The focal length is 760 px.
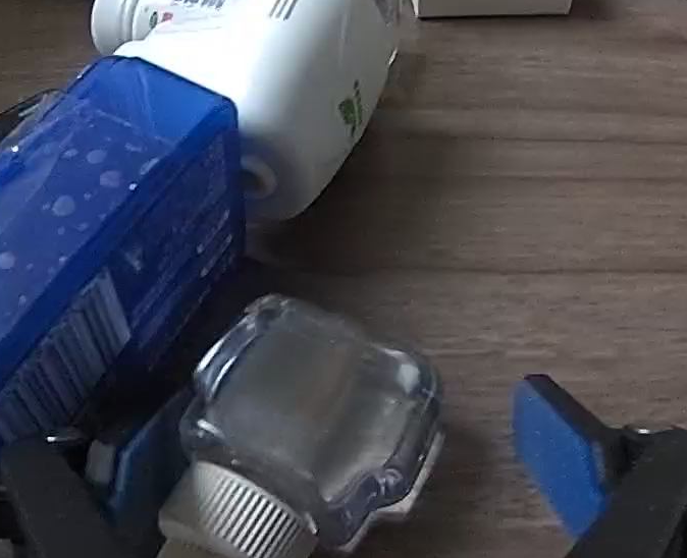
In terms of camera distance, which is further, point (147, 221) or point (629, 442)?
point (147, 221)

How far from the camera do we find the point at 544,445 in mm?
117

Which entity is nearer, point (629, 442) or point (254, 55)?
point (629, 442)

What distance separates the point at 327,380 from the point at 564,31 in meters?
0.182

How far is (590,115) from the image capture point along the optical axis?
0.223 m

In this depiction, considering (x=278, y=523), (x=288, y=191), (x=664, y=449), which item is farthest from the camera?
(x=288, y=191)

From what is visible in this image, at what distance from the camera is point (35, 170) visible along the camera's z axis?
0.445 feet

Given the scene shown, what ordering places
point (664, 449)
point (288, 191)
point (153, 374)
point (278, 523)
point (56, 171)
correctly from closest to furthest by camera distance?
point (664, 449) < point (278, 523) < point (56, 171) < point (153, 374) < point (288, 191)

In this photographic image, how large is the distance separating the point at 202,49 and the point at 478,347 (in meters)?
0.100

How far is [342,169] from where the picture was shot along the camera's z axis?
0.213 m

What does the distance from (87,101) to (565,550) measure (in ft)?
0.438

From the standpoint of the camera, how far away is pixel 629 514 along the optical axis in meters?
0.074

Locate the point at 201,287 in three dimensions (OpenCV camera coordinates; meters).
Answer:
(-0.032, 0.002, 0.169)

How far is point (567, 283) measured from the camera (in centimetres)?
18.5

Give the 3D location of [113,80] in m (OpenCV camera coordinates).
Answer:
(-0.048, -0.040, 0.148)

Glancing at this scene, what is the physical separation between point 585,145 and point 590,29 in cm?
6.4

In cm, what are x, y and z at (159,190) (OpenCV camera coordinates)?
(-3.4, -1.6, 13.9)

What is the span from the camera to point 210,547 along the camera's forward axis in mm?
113

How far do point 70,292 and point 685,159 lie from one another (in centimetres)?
17.7

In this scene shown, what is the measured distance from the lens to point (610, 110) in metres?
0.225

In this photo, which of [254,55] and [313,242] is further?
[313,242]

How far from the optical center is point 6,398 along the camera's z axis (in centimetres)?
11.8

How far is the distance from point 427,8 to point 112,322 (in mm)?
169
